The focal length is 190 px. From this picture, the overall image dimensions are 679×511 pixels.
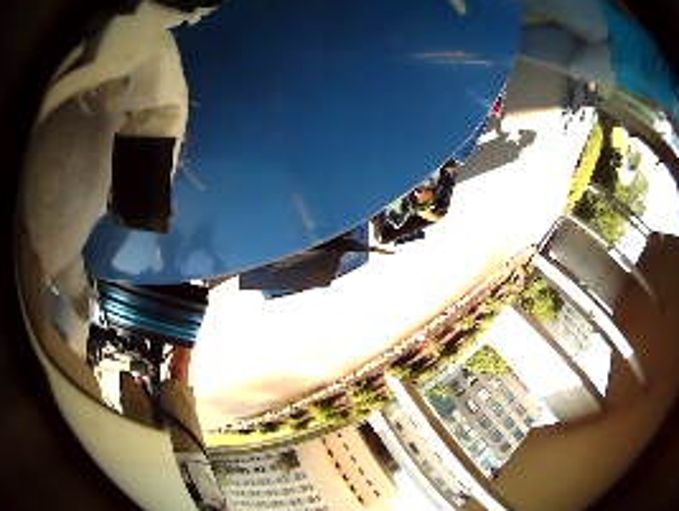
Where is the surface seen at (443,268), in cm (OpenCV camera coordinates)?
(154.3, 22.1, 261.8)

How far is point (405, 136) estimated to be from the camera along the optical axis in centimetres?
20.7

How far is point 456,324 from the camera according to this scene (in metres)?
4.307

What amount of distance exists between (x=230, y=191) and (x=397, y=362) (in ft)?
17.093

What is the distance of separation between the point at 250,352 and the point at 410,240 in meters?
2.119

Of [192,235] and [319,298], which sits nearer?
[192,235]

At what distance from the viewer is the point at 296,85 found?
13.3cm

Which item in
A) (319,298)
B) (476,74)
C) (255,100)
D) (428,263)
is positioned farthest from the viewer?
(428,263)

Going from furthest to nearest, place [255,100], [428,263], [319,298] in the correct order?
1. [428,263]
2. [319,298]
3. [255,100]

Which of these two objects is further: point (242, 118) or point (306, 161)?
point (306, 161)

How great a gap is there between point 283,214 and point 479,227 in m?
3.024

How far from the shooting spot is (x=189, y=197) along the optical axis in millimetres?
163

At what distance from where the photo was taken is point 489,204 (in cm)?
209.3

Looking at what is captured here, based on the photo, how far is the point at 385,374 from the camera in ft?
14.133

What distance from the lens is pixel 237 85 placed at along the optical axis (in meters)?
0.116

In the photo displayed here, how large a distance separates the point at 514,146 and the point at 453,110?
8.821 feet

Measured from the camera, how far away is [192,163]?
0.473 feet

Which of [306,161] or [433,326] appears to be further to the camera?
[433,326]

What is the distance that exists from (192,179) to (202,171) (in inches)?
0.54

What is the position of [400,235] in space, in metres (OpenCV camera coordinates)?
(0.343, -0.109, 1.043)

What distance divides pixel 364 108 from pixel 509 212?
3.871 m

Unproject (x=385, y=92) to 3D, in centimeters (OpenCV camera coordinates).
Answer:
(4.7, -17.8, 16.1)

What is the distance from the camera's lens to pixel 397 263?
203.5cm
